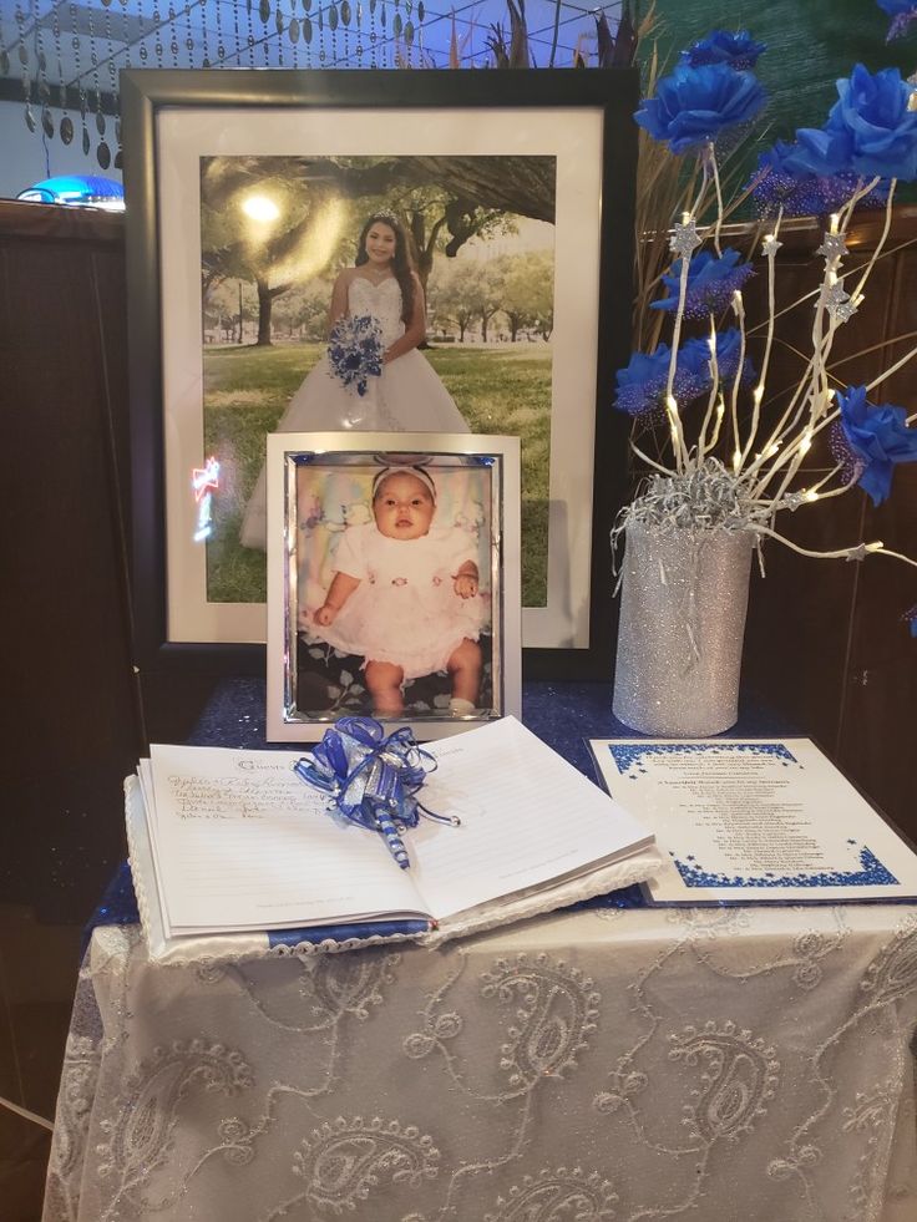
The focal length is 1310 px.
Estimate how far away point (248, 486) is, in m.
1.464
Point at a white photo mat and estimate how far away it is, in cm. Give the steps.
Pixel: (384, 140)
Opposite edges: (261, 640), (403, 110)
Span in the image = sqrt((403 - 261)^2 + (640 - 110)^2) = 549 px
Actual span: about 58.9 cm
Distance from the camera = focal length * actual span / span in the image = 1310 * 58.9 / 549 = 140.5 cm
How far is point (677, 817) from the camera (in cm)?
117.7
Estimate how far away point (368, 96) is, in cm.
136.1
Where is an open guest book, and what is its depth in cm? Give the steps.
Pixel: (343, 875)
Opposite edges: (133, 863), (649, 833)
Span in the image = sqrt((649 - 133)^2 + (863 - 833)^2) = 517 px
Actual span: about 42.8 cm
Distance from the camera = focal length * actual span / span in the image = 1310 * 42.8 / 517 = 108.4 cm
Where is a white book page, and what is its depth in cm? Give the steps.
Pixel: (262, 846)
Opposite edges: (155, 804), (424, 913)
Span in the image = sqrt((424 - 155)^2 + (913 - 804)^2) = 290 px
Actual span: about 23.9 cm
Distance from the camera = focal length * actual span / span in the image = 1310 * 23.9 / 290 = 108.0 cm
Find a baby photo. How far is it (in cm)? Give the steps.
Pixel: (394, 587)
Opposite edges: (394, 455), (396, 716)
Span in the image = sqrt((396 - 394)^2 + (716 - 455)^2) = 261 px
Actual span: about 26.7 cm
Distance from the camera = focal length * actual span / span in the image = 1310 * 26.7 / 261 = 134.0 cm
